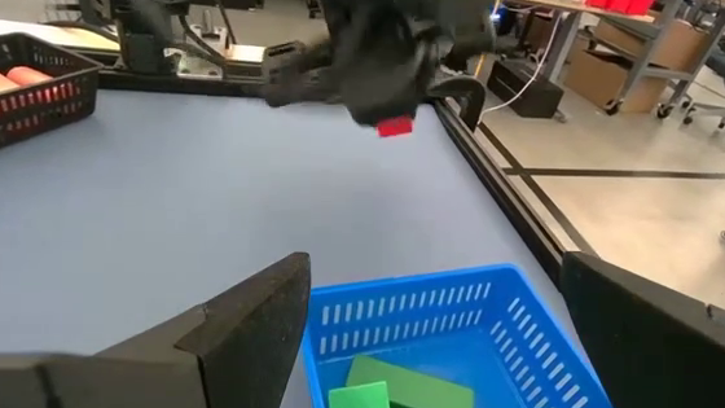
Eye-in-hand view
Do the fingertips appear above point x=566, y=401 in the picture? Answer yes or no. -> Yes
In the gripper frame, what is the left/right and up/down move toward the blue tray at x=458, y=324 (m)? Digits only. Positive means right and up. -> (0.033, -0.129)
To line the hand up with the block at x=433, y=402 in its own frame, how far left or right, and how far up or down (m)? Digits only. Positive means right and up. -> (0.011, -0.138)
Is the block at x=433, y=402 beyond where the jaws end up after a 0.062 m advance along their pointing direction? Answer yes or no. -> Yes
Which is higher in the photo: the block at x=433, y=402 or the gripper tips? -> The gripper tips
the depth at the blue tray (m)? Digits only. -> 0.289
